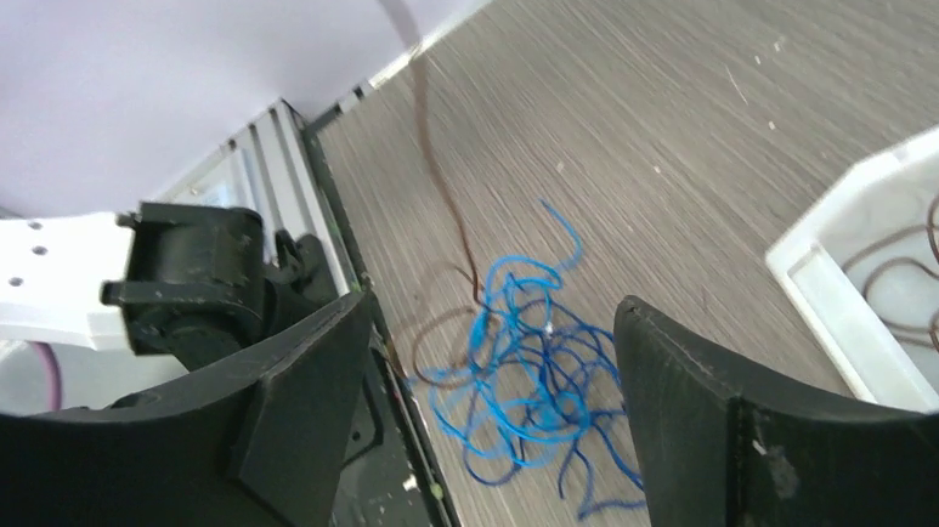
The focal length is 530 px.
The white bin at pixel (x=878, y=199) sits 224 mm from the camera.
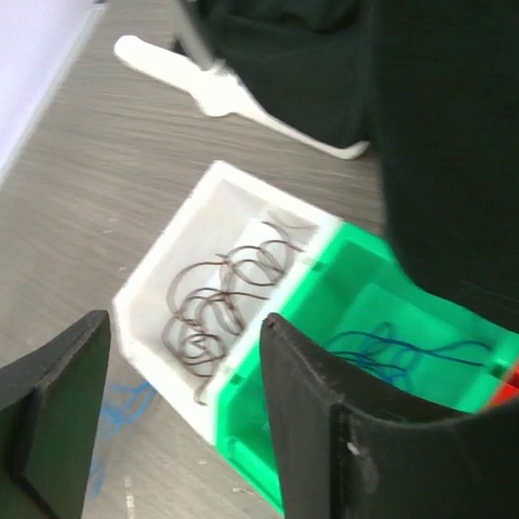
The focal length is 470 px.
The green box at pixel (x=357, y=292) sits 350 mm from the camera.
